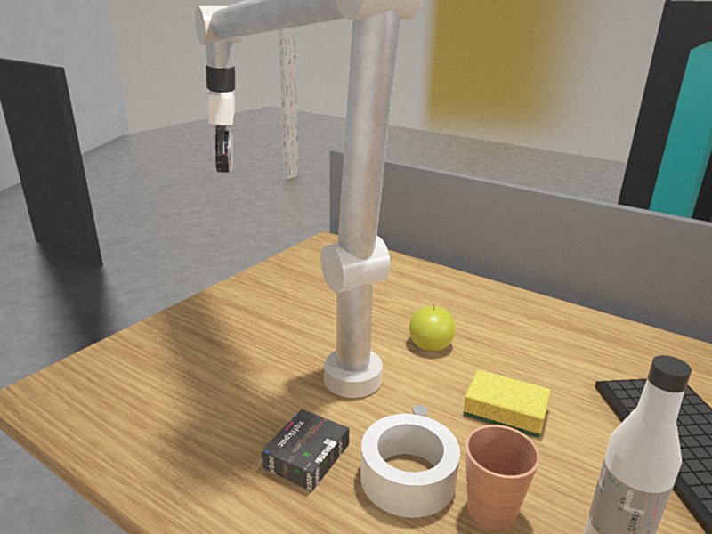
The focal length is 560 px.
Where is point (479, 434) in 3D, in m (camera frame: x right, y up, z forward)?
(0.134, -0.182, 0.609)

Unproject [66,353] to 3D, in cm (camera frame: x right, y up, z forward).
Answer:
(-106.1, -31.8, 205.3)

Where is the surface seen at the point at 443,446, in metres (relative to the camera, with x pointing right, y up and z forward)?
(0.100, -0.204, 0.638)

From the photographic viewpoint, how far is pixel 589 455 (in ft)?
2.282

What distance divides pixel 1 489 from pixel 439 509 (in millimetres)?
1397

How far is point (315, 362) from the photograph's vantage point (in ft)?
2.820

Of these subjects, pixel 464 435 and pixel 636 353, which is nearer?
pixel 464 435

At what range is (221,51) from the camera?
3.362 ft

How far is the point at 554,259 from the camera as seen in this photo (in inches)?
42.18

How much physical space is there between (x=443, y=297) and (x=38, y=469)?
1266mm

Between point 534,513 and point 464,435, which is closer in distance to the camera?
point 534,513

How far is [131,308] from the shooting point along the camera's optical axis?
2.355 m

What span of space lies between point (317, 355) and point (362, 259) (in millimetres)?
236

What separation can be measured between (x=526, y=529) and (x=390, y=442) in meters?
0.175

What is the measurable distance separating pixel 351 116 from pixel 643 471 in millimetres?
449

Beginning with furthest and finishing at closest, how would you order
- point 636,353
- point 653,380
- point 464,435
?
point 636,353
point 464,435
point 653,380

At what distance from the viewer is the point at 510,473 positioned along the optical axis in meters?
0.620

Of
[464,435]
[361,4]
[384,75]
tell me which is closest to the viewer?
[361,4]

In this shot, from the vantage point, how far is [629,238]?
0.979 m

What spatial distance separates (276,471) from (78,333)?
1.812 m

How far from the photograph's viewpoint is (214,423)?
73.5 cm

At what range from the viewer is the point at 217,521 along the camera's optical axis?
23.54 inches

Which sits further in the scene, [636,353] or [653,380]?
[636,353]
